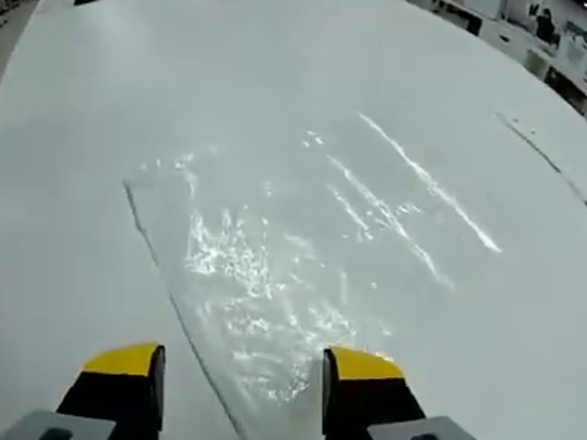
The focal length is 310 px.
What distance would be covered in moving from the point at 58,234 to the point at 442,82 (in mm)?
483

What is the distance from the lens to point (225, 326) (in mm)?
141

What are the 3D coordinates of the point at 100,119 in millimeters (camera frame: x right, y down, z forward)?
(-163, -85, 221)

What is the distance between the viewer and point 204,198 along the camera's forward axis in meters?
0.187

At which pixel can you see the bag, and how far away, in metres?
(299,247), 0.177 metres

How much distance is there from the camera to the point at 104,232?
157mm

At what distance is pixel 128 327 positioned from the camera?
0.129 m

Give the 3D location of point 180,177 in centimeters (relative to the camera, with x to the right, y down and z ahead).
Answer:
(-7.3, -2.7, 19.4)

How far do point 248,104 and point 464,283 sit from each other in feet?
0.730

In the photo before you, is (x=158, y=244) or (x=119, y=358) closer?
(x=119, y=358)

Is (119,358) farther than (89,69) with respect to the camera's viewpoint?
No

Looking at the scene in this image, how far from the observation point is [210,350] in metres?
0.132

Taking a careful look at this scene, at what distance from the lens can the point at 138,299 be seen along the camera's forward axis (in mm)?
139

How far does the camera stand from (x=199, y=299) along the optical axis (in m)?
0.146

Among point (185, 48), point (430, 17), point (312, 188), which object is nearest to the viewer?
point (312, 188)

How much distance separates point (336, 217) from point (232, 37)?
31.9cm

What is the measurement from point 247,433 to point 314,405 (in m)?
0.032

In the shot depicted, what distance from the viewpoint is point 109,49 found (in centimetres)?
31.5
